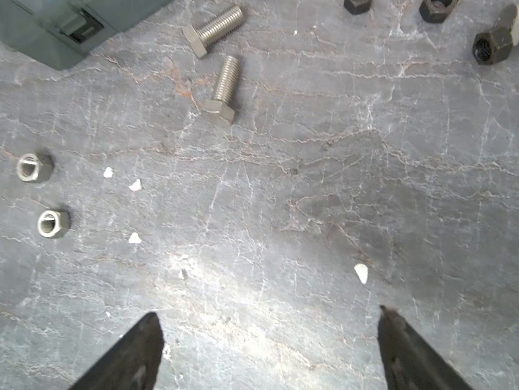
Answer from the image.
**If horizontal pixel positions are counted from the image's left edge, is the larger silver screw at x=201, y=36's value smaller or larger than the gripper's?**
smaller

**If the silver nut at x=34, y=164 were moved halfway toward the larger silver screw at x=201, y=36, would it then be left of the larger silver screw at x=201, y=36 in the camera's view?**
yes

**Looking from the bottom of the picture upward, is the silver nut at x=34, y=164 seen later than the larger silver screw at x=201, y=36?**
no

